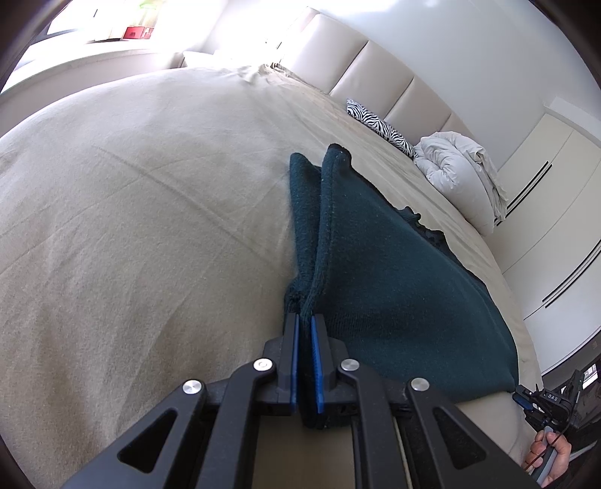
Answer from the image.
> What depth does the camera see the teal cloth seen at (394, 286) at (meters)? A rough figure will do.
0.18 meters
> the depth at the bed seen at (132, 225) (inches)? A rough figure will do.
4 inches
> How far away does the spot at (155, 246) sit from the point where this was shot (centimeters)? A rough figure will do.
9 centimeters
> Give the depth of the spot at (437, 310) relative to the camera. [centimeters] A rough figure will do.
18 centimeters
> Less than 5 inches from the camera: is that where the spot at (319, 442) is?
yes
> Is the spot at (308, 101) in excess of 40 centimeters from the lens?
yes
